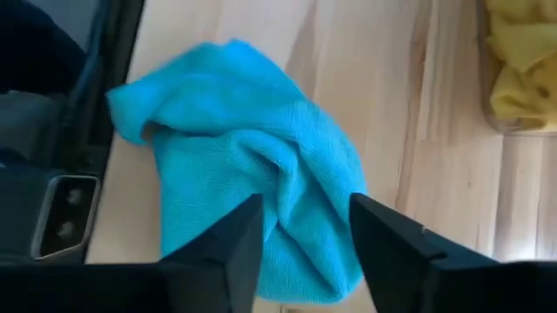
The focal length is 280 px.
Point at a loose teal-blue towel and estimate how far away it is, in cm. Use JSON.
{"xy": [252, 174], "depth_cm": 16.6}
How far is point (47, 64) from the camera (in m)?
0.181
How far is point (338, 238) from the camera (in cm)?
18.1
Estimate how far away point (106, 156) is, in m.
0.189
